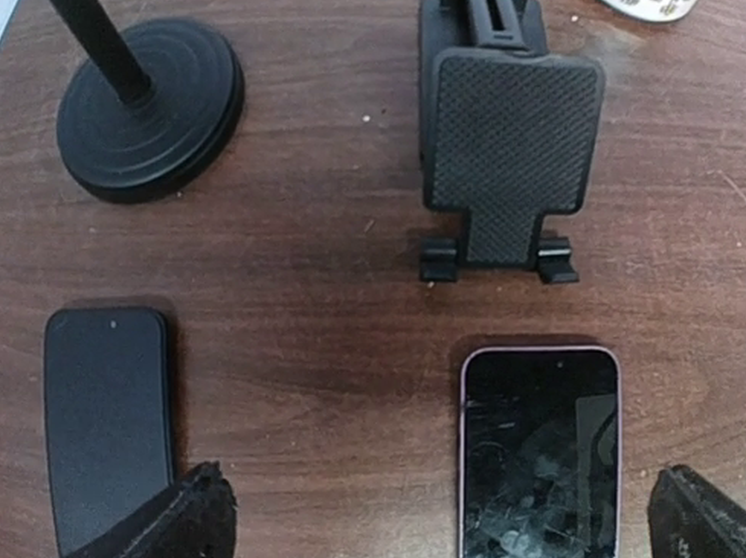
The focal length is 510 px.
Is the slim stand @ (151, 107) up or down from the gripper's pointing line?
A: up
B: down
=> A: up
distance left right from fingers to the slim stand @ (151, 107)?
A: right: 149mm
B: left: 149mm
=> B: left: 149mm
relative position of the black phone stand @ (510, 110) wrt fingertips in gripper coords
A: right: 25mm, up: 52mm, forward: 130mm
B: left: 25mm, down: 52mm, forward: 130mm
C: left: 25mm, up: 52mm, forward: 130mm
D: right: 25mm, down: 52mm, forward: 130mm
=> A: right: 25mm, up: 52mm, forward: 130mm
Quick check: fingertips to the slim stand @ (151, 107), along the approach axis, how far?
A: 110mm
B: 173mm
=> B: 173mm
